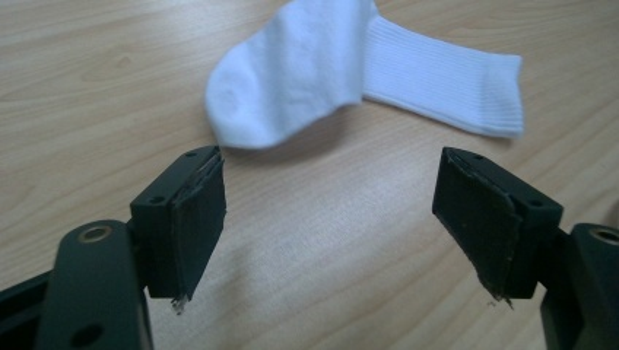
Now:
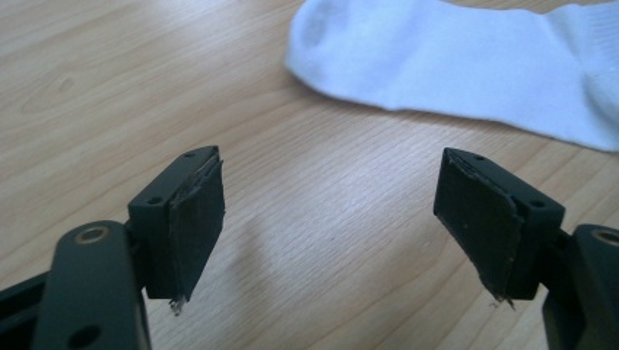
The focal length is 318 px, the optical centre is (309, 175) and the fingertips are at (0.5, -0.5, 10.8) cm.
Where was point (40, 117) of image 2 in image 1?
[98, 85]
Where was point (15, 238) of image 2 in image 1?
[70, 183]
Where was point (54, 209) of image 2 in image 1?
[107, 163]
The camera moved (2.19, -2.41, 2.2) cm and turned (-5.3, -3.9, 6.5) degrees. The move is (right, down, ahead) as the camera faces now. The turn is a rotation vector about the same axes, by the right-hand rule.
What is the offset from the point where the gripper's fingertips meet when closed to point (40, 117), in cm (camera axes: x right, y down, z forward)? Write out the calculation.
Same point in image 1: (98, 85)
Lens distortion: small
Without the rotation = (98, 85) rotated by (5.3, 3.9, -6.5) degrees = (113, 80)
Parallax in x = 113 − 40 = 73 px
Pixels from centre = 113 − 309 = -196 px
Depth = (focal length × move right − pixels from centre × move ahead) ÷ parallax = (318 × 2.19 − (-196) × 2.2) ÷ 73 = (696.42 − (-431.2)) ÷ 73 = 1127.62 ÷ 73 = 15.4 cm
Right of the camera ≈ -13.2 cm
Down from the camera ≈ -2.9 cm
From the fingertips = (right, down, depth) − fingertips = (-13.2, -2.9, 15.4) − (0.5, -0.5, 10.8) = (-13.7, -2.4, 4.6) cm
Between the fingers? no
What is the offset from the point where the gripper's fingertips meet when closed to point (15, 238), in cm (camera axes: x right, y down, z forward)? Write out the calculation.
Same point in image 1: (70, 183)
Lens distortion: small
Without the rotation = (70, 183) rotated by (5.3, 3.9, -6.5) degrees = (103, 178)
Parallax in x = 103 − 15 = 88 px
Pixels from centre = 103 − 309 = -206 px
Depth = (focal length × move right − pixels from centre × move ahead) ÷ parallax = (318 × 2.19 − (-206) × 2.2) ÷ 88 = (696.42 − (-453.2)) ÷ 88 = 1149.62 ÷ 88 = 13.1 cm
Right of the camera ≈ -12.3 cm
Down from the camera ≈ 2.6 cm
From the fingertips = (right, down, depth) − fingertips = (-12.3, 2.6, 13.1) − (0.5, -0.5, 10.8) = (-12.8, 3.1, 2.3) cm
Between the fingers? no
